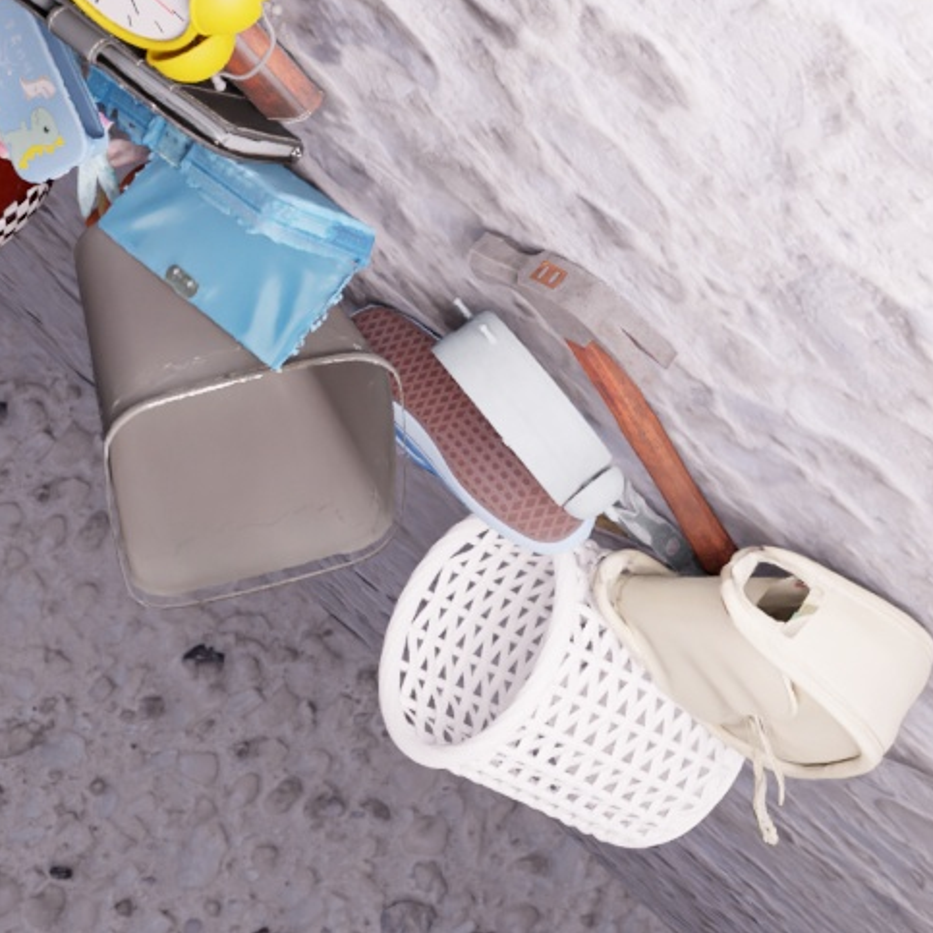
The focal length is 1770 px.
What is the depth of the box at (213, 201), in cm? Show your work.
Edges: (88, 77), (353, 278)
True size across the line of sight ≈ 21.0 cm
Apparent size = √((353 - 88)² + (278 - 77)²) = 333 px
Depth = focal length · true size / apparent size = 1770 · 21.0 / 333 = 111.6 cm
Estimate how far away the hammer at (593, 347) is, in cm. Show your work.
Edges: (482, 233), (732, 557)
True size across the line of sight ≈ 23.6 cm
Apparent size = √((732 - 482)² + (557 - 233)²) = 409 px
Depth = focal length · true size / apparent size = 1770 · 23.6 / 409 = 102.1 cm
